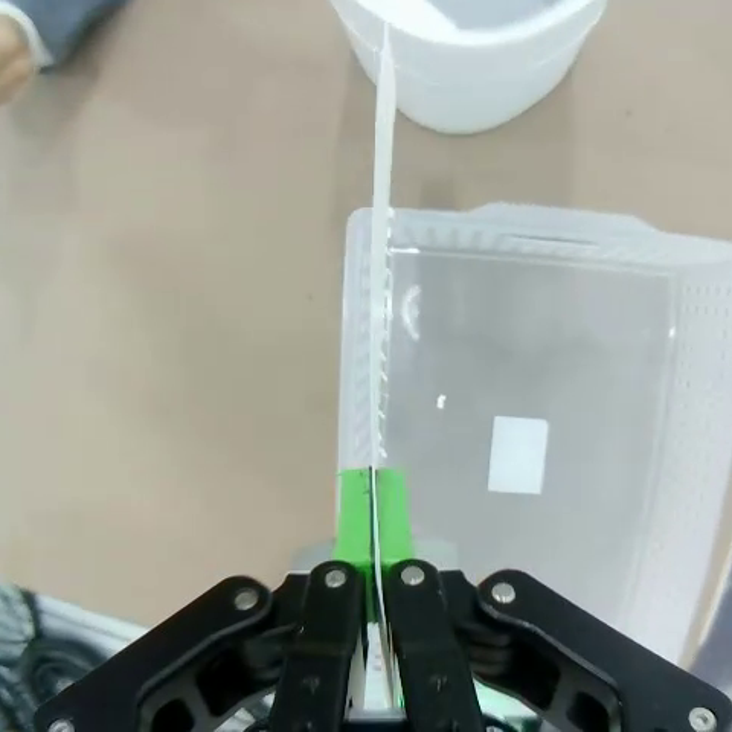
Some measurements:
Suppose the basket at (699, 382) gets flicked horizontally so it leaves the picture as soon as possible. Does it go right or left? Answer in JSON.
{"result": "right"}
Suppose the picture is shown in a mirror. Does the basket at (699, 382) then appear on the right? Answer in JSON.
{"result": "no"}
